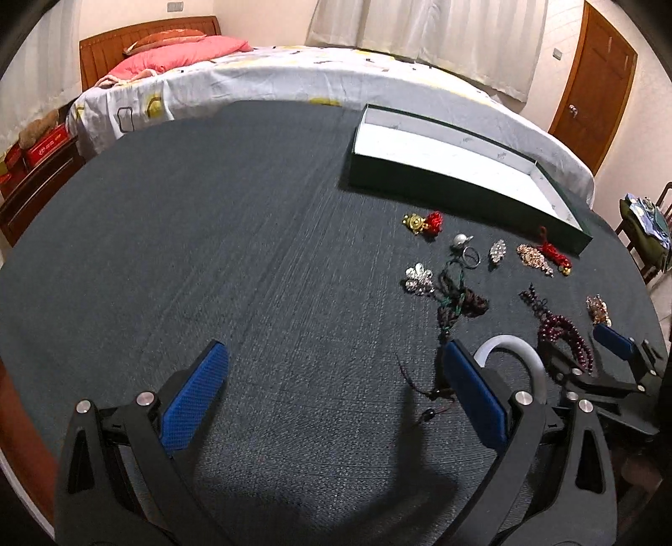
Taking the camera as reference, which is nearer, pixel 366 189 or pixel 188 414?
pixel 188 414

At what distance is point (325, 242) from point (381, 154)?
172mm

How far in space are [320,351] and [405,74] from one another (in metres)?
0.731

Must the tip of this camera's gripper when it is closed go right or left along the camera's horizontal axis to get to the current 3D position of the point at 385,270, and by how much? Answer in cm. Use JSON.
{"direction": "right", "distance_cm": 3.5}

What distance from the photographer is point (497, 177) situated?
31.5 cm

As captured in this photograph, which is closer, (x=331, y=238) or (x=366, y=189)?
(x=331, y=238)

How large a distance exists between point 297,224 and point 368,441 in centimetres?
15.8

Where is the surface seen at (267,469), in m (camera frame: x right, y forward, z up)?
(-0.032, 0.093, -0.094)

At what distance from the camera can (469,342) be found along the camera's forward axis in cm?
14.8

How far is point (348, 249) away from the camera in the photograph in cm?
18.7

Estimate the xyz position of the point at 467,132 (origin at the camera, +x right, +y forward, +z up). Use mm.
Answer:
(217, 342, 229)

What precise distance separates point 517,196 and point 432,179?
18.1 centimetres

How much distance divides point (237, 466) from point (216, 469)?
0.038 feet

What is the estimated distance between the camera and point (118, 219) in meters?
0.185

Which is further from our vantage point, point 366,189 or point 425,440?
point 366,189

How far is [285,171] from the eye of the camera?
0.814 feet

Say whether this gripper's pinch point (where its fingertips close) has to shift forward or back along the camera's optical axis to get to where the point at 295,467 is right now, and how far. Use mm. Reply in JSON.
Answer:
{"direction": "back", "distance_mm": 35}

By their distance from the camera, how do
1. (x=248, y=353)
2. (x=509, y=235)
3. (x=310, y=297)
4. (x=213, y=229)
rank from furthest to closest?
(x=509, y=235) → (x=213, y=229) → (x=310, y=297) → (x=248, y=353)

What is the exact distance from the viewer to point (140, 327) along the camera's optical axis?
127 mm

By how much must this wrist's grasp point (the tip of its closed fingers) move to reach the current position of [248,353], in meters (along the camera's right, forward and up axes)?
(-0.048, 0.000, -0.010)

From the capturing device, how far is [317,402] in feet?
0.391

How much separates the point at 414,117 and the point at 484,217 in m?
0.220

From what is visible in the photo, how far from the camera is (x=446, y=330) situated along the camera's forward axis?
153mm

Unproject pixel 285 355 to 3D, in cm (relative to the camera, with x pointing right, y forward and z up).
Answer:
(-2.7, 13.3, -4.6)

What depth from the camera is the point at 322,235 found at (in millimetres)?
194

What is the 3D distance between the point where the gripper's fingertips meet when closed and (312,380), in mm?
25

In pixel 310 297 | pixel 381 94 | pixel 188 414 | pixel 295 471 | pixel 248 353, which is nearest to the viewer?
pixel 188 414
